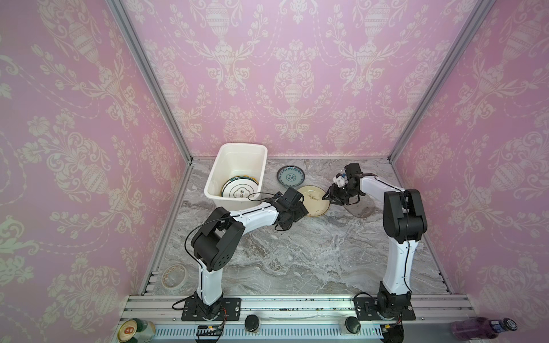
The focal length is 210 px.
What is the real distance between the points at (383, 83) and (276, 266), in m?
0.905
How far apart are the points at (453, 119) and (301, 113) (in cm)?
62.4
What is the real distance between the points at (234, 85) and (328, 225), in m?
0.757
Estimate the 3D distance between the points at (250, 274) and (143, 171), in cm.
59.6
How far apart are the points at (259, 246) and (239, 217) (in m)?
0.407
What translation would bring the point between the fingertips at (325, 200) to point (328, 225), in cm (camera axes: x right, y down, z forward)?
0.1, 11.2, -5.2
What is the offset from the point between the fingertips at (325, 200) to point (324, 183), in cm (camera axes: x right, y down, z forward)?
1.5, -7.6, 10.0
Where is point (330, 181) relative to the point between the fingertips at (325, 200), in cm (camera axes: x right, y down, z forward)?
4.7, -9.1, 10.4
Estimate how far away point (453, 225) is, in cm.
84.8
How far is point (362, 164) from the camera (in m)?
1.208
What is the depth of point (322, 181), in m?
1.131
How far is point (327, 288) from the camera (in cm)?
79.9
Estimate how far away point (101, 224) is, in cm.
67.2
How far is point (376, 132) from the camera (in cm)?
113.3
